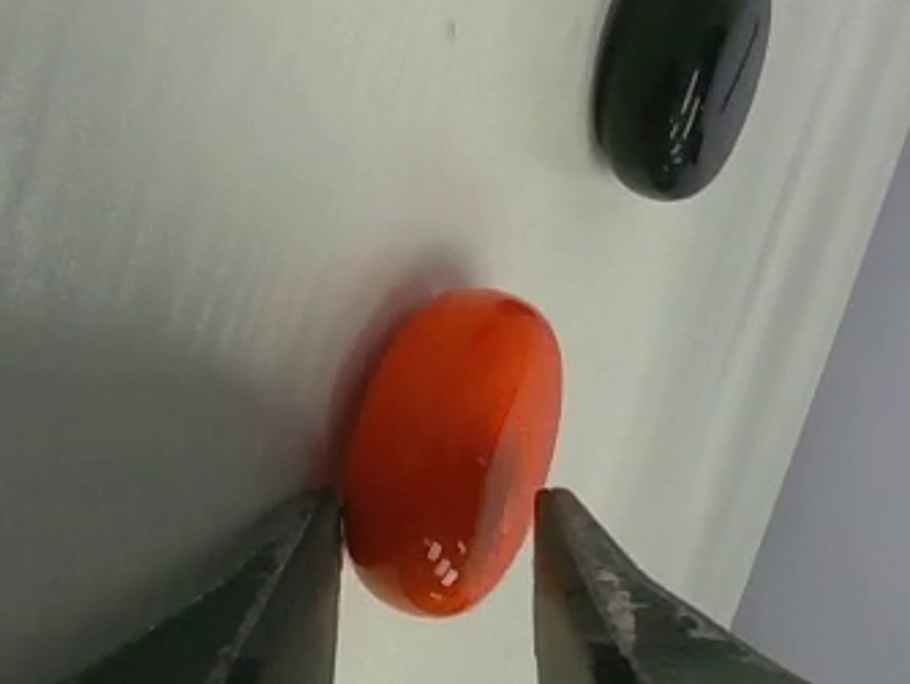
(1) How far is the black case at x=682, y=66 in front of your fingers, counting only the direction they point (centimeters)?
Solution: 7.5 cm
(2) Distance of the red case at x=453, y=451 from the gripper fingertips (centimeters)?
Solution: 1.2 cm
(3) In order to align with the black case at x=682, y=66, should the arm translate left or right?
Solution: right
